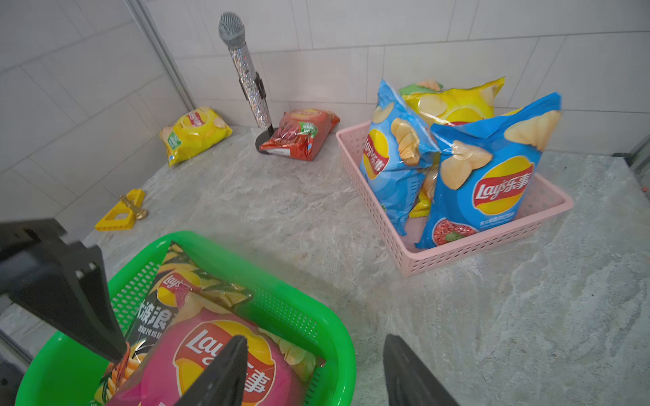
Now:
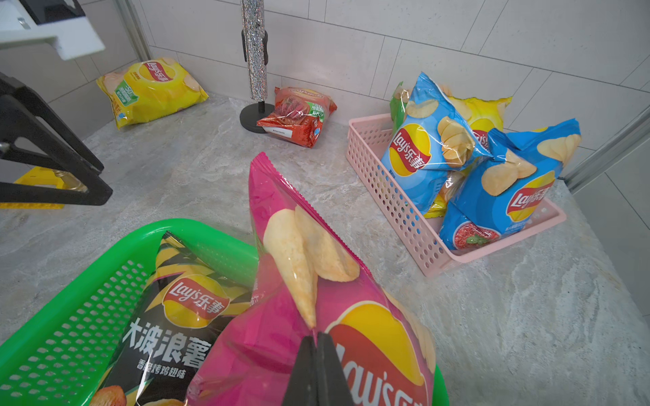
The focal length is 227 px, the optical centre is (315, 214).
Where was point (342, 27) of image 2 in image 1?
[327, 49]
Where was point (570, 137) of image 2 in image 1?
[545, 115]
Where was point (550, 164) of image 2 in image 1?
[515, 149]
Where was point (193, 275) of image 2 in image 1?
[181, 271]
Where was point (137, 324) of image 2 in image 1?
[143, 303]
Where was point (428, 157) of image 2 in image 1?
[386, 159]
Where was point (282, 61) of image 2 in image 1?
[286, 89]
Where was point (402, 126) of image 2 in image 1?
[368, 132]
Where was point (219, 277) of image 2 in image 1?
[201, 272]
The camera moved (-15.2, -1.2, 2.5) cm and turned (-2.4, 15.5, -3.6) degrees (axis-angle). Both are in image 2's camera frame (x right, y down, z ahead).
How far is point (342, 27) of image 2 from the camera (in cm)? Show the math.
Match in image 1: (327, 49)
Lens distortion: small, but non-square pixels can throw off triangulation
Estimated depth ≈ 49.7 cm
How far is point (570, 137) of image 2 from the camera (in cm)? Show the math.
Match in image 1: (545, 115)
Lens distortion: small
Without the rotation = (545, 115) rotated by (2.4, -15.5, 3.6) degrees = (452, 134)
Disparity in x = 452 - 570 = -118 px
Pixels from centre = 452 - 315 = 137 px
Depth = (focal length × move right - pixels from centre × move ahead) / disparity = (227 × (-15.2) - 137 × 2.5) / (-118) = (-3450.4 - 342.5) / (-118) = -3792.9 / (-118) = 32.1 cm
